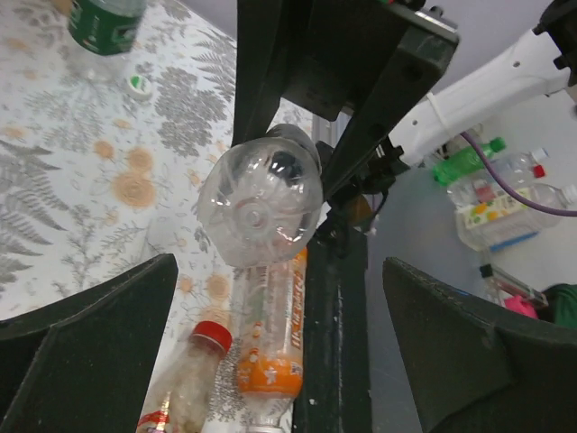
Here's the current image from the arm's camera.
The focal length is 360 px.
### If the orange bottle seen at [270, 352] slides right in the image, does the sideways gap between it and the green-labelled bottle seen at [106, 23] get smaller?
No.

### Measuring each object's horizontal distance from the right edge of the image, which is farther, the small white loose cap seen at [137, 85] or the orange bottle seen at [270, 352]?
The small white loose cap.

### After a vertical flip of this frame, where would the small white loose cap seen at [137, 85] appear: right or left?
Left.

